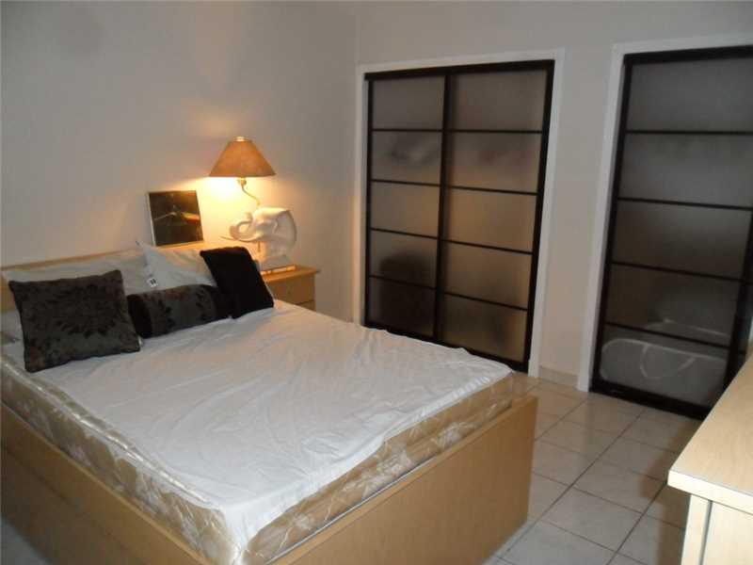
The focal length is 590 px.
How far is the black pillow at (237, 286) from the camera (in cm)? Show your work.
Endpoints: (222, 247), (252, 312)
True size ≈ 36.7 cm
Apparent size = sqrt((252 - 222)^2 + (312 - 247)^2) = 72 px
Distance = focal length * true size / apparent size = 590 * 36.7 / 72 = 300.7 cm
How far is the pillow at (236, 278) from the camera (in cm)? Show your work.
Endpoints: (223, 247), (253, 312)
True size ≈ 36.6 cm
Apparent size = sqrt((253 - 223)^2 + (312 - 247)^2) = 72 px
Distance = focal length * true size / apparent size = 590 * 36.6 / 72 = 299.9 cm
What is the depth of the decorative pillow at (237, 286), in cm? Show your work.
Endpoints: (222, 247), (252, 312)
True size ≈ 36.7 cm
Apparent size = sqrt((252 - 222)^2 + (312 - 247)^2) = 72 px
Distance = focal length * true size / apparent size = 590 * 36.7 / 72 = 300.7 cm
